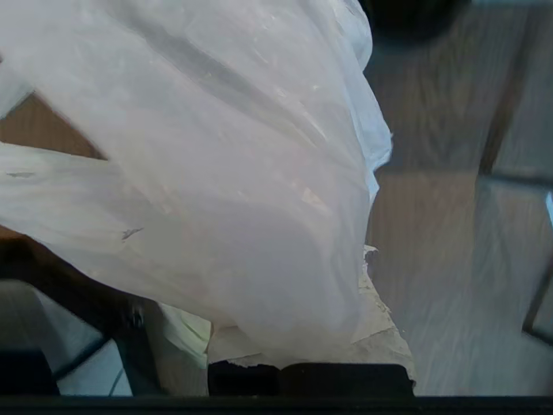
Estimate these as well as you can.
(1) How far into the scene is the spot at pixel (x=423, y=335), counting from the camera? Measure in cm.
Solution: It's about 91.3 centimetres away.
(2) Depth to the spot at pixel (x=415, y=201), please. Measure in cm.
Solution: About 85.7 centimetres from the camera.
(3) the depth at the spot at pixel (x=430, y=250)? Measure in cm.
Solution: 88.5 centimetres.
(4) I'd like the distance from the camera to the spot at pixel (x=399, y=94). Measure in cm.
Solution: Roughly 80.7 centimetres.
